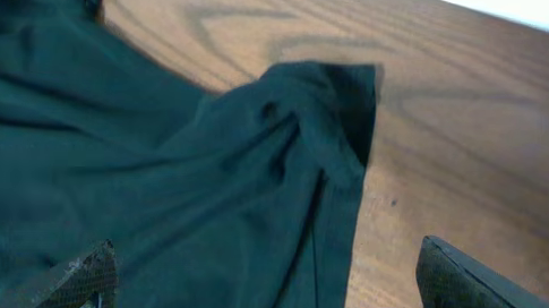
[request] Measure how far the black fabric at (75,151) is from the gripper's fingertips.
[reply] 11.1 in
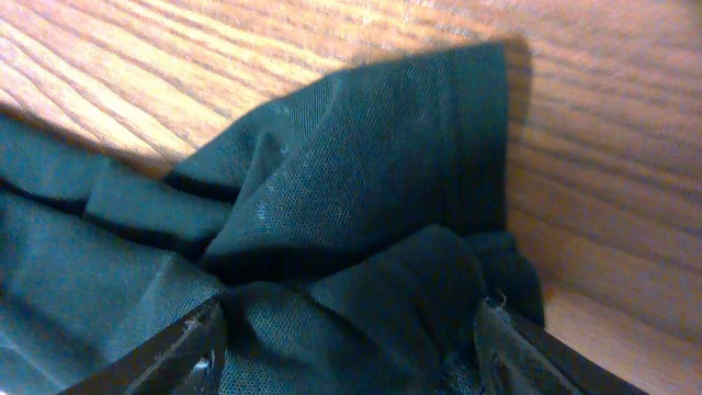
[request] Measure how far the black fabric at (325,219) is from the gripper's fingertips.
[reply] 1.2 in
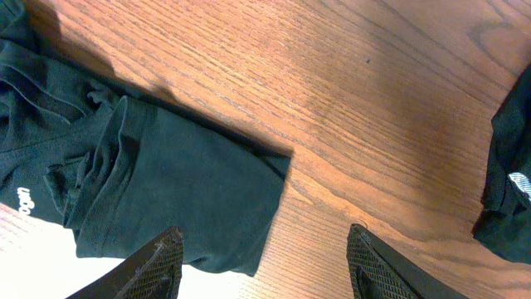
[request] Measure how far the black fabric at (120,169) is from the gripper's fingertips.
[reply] 7.1 in
